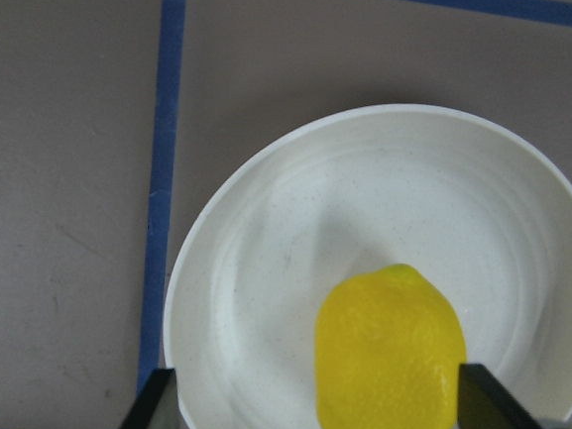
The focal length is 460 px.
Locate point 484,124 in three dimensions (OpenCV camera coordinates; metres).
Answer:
(0.081, -0.037, 0.188)

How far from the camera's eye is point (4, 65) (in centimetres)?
19.6

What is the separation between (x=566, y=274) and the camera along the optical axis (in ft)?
0.718

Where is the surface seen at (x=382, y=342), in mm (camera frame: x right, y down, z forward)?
(36, 48, 174)

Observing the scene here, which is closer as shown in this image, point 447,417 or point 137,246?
point 447,417

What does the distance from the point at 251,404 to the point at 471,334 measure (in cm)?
11.6

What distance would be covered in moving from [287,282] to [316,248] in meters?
0.022

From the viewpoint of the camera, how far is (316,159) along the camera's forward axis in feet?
0.668

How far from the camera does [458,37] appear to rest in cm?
20.6

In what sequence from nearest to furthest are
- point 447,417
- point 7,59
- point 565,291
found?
point 447,417 → point 7,59 → point 565,291

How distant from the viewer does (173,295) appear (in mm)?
193

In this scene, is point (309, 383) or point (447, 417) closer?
point (447, 417)

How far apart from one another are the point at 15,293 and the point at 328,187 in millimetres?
157

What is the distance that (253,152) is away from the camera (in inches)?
8.33

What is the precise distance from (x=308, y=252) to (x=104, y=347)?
0.111 meters

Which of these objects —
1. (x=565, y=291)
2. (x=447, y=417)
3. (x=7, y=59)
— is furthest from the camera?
(x=565, y=291)

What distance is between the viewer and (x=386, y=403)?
173 mm

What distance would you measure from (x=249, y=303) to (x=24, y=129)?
0.129 metres

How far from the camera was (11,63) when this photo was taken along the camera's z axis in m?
0.196

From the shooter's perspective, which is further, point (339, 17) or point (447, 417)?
point (339, 17)

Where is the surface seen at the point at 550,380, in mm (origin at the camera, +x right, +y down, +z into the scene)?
(130, 82, 229)

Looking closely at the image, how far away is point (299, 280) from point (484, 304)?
0.307 ft

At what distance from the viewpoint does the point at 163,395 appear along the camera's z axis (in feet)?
0.423
